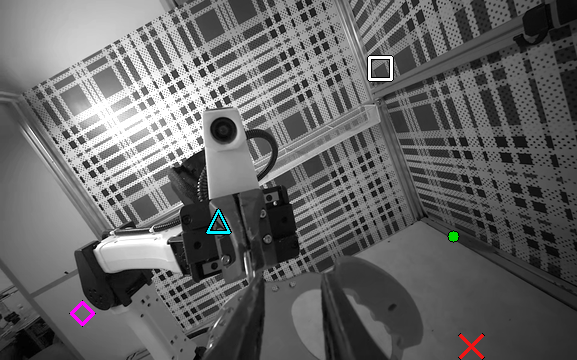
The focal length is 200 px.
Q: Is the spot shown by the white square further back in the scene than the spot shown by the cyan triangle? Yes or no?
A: yes
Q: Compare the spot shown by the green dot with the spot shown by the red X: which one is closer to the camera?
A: In this photo, of the spot shown by the green dot and the spot shown by the red X, the one closer to the camera is the spot shown by the red X.
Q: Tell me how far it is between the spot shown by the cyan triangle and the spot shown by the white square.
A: In the real scene, the spot shown by the cyan triangle and the spot shown by the white square are separated by 67.1 cm, point to point.
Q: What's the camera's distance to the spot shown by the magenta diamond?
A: The picture puts the spot shown by the magenta diamond at a depth of 78.6 cm.
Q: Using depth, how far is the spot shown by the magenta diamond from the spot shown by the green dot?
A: Between the spot shown by the magenta diamond and the spot shown by the green dot, the distance is 135.7 cm.
